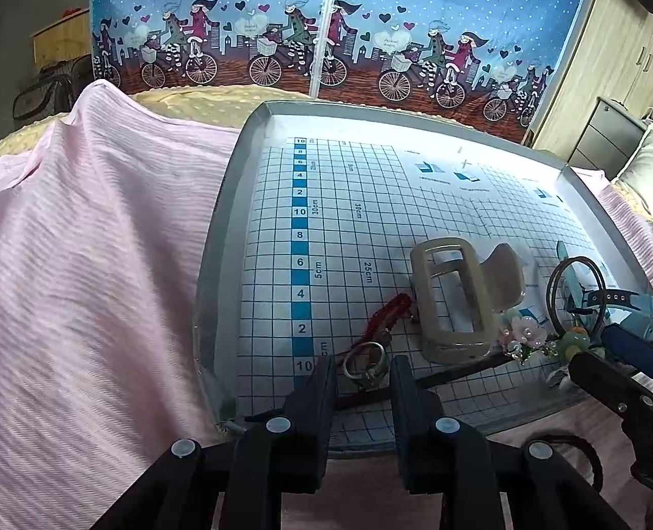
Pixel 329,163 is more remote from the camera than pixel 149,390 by 128 mm.
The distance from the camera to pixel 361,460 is 112 mm.
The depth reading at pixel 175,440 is 99 mm.
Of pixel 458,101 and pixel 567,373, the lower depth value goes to pixel 567,373.
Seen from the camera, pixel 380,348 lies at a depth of 141 mm.
